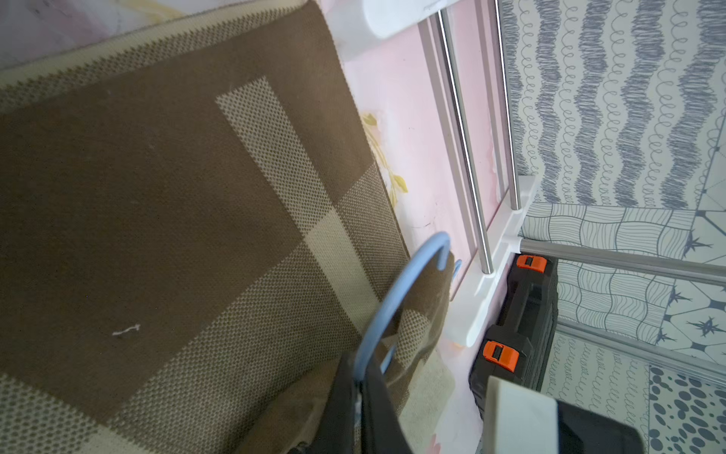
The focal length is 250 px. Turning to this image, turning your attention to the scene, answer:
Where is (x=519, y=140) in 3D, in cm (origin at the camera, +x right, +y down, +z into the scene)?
(33.6, -15.7, 52.8)

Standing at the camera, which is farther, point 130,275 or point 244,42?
point 244,42

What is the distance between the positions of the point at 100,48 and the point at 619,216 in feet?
2.404

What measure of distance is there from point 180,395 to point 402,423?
25.5 cm

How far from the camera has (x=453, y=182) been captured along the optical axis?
14.37 inches

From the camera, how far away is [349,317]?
201mm

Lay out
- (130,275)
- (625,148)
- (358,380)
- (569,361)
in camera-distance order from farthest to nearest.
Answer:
(569,361) → (625,148) → (130,275) → (358,380)

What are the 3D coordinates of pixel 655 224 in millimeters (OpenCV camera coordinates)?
(550, 6, 469)

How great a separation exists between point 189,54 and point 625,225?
718 mm

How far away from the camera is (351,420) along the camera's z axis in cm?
6.4

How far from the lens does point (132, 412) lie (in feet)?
0.365

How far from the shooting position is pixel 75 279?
3.78 inches

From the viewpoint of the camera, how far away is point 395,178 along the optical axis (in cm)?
27.3

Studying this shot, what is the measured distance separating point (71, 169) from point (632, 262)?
535 mm

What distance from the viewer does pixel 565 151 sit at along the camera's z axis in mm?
489

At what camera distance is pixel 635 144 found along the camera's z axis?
420 millimetres

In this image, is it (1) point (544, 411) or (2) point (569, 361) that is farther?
(2) point (569, 361)
